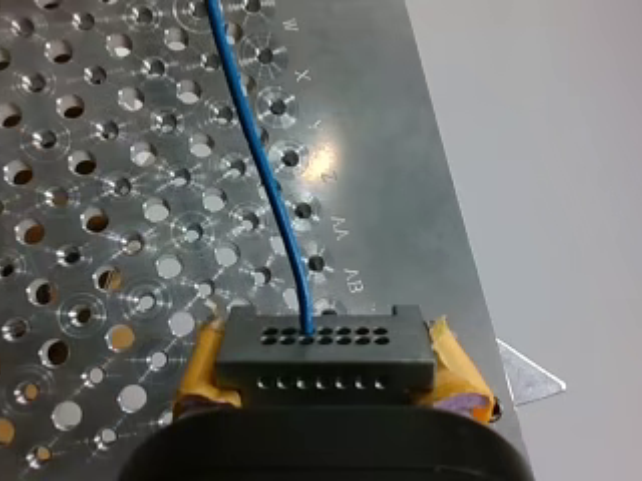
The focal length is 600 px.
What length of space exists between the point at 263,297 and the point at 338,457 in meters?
0.134

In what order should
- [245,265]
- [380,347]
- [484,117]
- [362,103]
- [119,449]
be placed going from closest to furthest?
1. [380,347]
2. [119,449]
3. [245,265]
4. [362,103]
5. [484,117]

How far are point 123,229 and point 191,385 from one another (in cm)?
9.9

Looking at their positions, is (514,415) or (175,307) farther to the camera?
(514,415)

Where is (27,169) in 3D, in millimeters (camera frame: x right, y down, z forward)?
(-96, -23, 199)

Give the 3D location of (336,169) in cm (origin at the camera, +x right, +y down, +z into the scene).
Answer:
(0.6, -2.7, 22.6)

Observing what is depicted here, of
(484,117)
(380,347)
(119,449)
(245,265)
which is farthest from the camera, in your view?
(484,117)

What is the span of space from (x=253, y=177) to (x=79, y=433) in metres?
0.102

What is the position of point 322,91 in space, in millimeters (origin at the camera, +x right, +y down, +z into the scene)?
(0, -56, 230)

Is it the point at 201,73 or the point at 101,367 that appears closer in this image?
the point at 101,367

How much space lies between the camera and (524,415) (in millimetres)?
242

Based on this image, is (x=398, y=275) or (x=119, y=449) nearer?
(x=119, y=449)

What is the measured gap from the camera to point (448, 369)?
0.122 metres

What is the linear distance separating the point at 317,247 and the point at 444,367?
0.335 ft

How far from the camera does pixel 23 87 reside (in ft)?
0.668

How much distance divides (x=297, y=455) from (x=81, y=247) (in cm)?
14.4

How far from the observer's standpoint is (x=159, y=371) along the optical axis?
7.75 inches

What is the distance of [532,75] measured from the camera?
2.624 ft

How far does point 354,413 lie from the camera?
0.086 metres

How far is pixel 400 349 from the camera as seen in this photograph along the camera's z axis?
0.119 meters

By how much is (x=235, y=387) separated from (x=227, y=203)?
4.10 inches

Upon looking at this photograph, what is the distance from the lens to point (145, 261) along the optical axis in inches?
7.97

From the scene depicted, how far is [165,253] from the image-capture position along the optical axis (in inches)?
8.05
